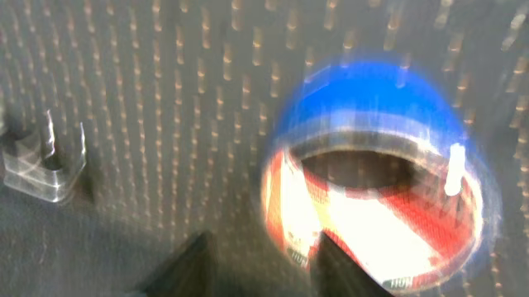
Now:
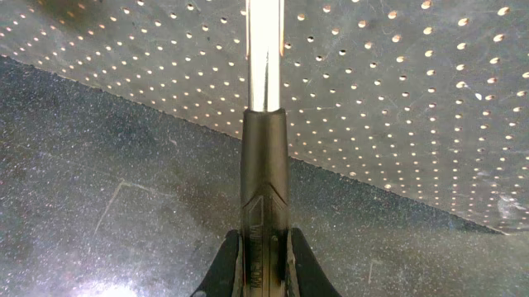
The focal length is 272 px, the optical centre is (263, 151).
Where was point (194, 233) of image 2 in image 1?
out of view
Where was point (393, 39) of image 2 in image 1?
out of view
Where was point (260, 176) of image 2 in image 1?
moved
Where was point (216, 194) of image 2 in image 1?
out of view
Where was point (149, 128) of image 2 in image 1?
out of view
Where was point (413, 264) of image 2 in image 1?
out of view
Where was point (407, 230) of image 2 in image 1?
out of view
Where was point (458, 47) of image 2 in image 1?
out of view
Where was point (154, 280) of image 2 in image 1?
out of view
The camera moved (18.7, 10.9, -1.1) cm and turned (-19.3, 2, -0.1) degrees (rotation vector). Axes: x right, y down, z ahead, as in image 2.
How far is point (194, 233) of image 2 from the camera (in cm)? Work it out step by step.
Match in image 1: out of view, so can't triangulate
Depth ≈ 28.7 cm
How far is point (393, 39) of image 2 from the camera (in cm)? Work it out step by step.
Match in image 1: out of view, so can't triangulate
Depth ≈ 17.8 cm
